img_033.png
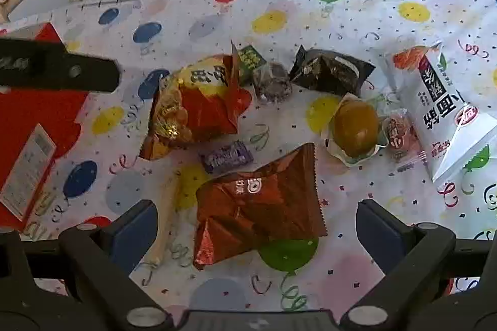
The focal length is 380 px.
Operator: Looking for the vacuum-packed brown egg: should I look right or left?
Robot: right
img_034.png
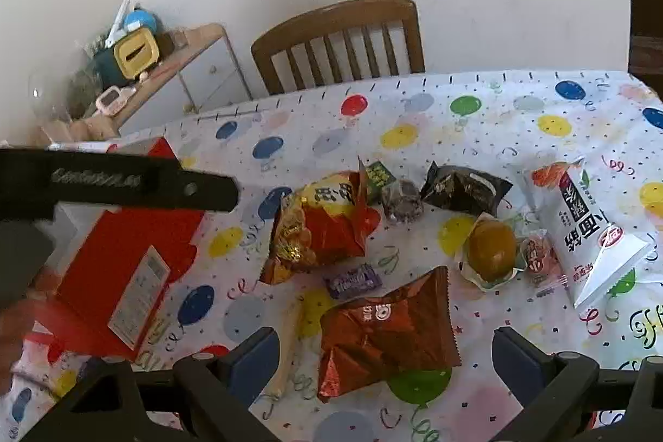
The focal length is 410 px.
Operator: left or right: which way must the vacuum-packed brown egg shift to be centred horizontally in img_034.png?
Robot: left
